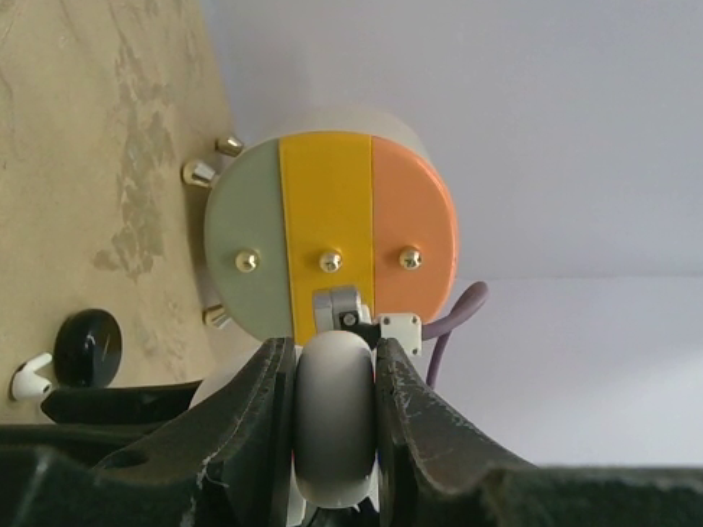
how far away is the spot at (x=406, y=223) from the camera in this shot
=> 51.1 cm
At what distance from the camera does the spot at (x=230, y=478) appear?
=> 7.0 cm
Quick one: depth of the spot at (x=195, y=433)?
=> 8.4 cm
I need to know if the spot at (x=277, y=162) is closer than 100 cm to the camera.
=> yep
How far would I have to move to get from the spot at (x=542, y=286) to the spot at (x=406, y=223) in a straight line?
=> 62.3 cm
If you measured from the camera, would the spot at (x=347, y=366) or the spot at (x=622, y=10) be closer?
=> the spot at (x=347, y=366)
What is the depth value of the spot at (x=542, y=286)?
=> 104.7 cm
